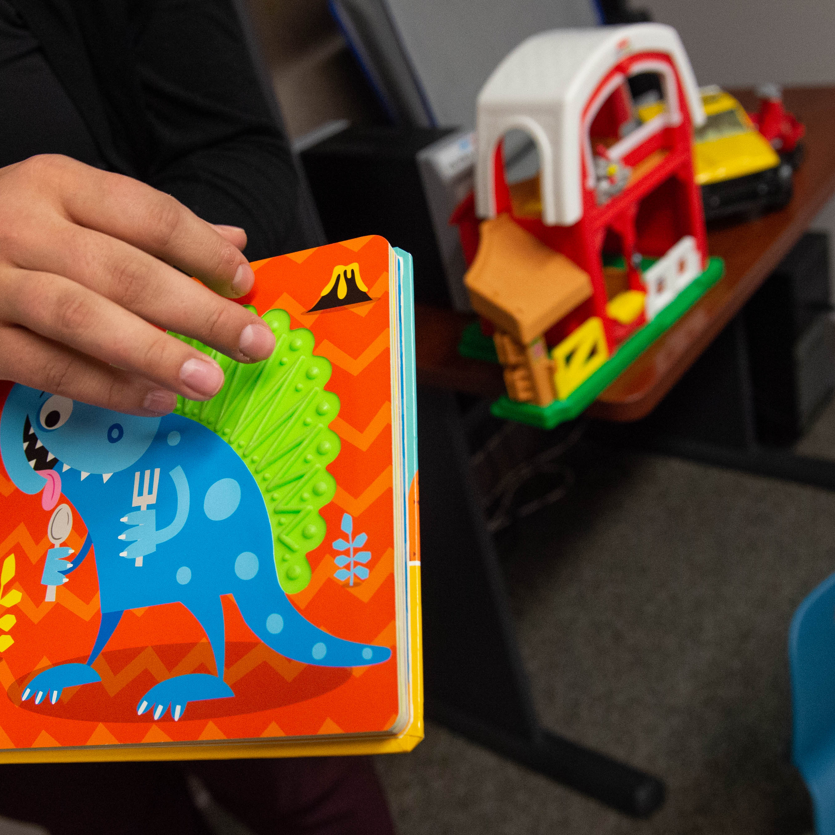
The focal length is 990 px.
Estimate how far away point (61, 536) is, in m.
0.467
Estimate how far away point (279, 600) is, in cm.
41.8
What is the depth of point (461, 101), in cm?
109.3
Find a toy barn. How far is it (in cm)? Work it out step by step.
Location: (583, 209)
Endpoints: (552, 423), (611, 30)
Span in pixels = √((611 - 552)² + (423 - 30)²) = 397 px
Real span ≈ 31.0 cm
Depth = focal length · real span / span in pixels = 990 · 31.0 / 397 = 77.3 cm
